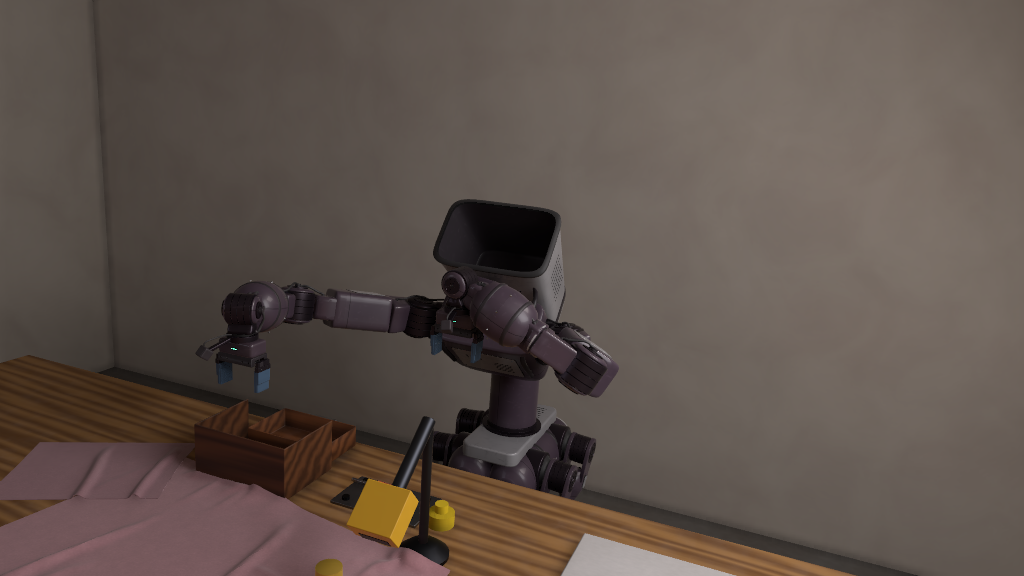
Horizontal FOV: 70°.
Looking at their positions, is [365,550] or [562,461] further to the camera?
[562,461]

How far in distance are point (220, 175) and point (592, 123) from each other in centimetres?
193.9

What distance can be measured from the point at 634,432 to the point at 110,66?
10.573 ft

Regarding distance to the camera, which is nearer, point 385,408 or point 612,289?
point 612,289

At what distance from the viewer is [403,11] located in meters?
3.15

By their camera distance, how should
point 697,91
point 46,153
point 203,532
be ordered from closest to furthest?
1. point 203,532
2. point 697,91
3. point 46,153

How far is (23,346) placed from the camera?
12.201 feet

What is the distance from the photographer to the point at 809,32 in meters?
2.59

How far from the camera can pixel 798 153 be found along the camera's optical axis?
2678mm

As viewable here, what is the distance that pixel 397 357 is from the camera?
3.51 metres

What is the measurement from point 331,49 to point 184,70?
0.88 m

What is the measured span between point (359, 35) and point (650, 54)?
1301mm

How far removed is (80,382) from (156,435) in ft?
1.60

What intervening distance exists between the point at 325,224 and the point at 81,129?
1484mm

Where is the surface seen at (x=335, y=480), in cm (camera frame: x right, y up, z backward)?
(-42.6, -46.5, -177.5)

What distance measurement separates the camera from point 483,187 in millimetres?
3168

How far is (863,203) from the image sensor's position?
2.63 meters

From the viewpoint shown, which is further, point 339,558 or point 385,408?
point 385,408

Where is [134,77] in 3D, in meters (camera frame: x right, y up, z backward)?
(-1.937, 1.080, -3.771)

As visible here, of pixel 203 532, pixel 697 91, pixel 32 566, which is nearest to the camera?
pixel 32 566

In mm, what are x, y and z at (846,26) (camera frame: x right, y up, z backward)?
(1157, 905, -2542)

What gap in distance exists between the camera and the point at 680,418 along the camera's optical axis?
3043 millimetres

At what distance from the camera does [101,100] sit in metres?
3.89
